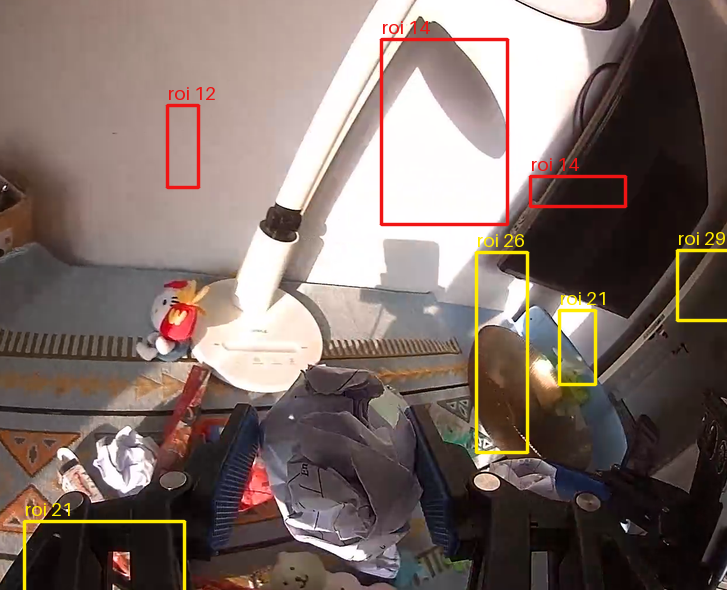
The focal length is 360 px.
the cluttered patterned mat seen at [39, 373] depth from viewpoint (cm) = 21.6
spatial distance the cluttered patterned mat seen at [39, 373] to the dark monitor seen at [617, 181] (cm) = 77.2
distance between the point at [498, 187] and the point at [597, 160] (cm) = 17.1
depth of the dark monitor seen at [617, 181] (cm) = 44.6
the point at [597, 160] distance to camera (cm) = 39.8
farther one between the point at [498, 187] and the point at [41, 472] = point at [498, 187]
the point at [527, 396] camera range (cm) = 55.4
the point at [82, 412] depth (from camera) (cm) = 22.0
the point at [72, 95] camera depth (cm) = 20.9
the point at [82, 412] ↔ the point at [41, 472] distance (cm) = 6.8
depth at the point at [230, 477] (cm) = 7.9
